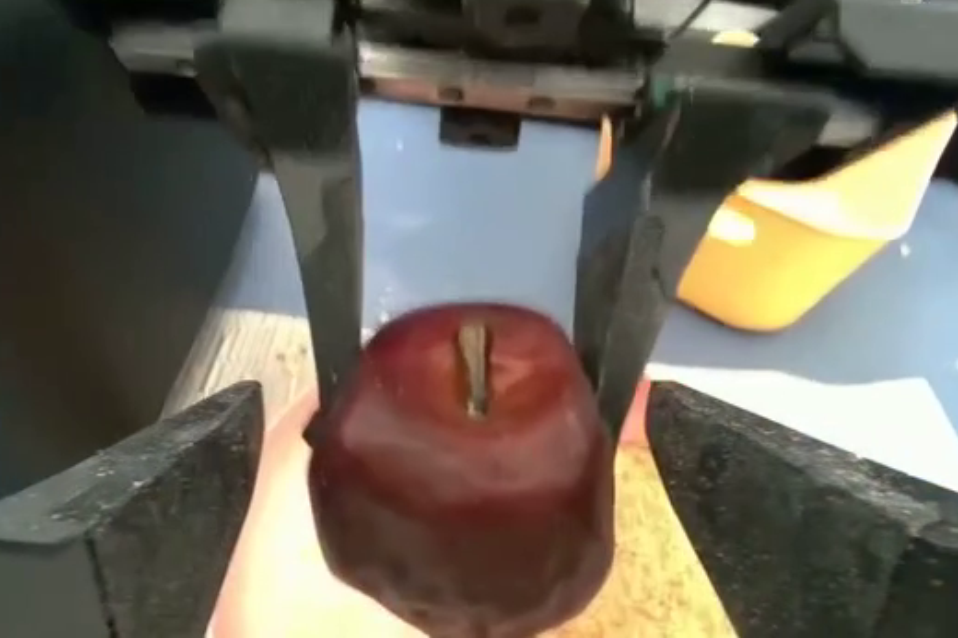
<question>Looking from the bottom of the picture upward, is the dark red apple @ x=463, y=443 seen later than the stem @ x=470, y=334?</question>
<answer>No.</answer>
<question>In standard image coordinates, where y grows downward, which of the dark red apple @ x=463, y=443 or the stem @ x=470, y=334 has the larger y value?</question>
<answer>The dark red apple.</answer>
